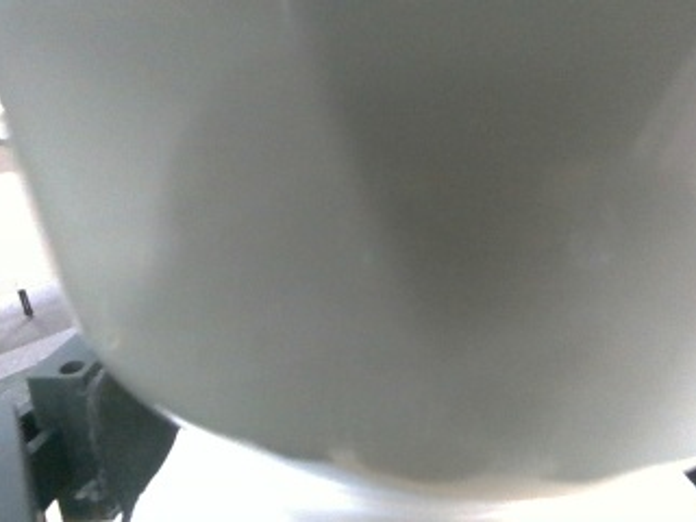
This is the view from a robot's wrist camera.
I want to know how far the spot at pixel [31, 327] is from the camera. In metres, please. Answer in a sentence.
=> The spot at pixel [31, 327] sits 1.62 meters from the camera.
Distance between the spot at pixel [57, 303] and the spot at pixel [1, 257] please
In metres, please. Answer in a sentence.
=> The vector from the spot at pixel [57, 303] to the spot at pixel [1, 257] has a length of 0.45 meters.
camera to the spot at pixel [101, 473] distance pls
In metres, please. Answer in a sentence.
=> The camera's distance to the spot at pixel [101, 473] comes out to 0.07 meters.
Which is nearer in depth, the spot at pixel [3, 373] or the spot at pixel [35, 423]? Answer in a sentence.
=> Of the spot at pixel [3, 373] and the spot at pixel [35, 423], the one in front from the camera's view is the spot at pixel [35, 423].
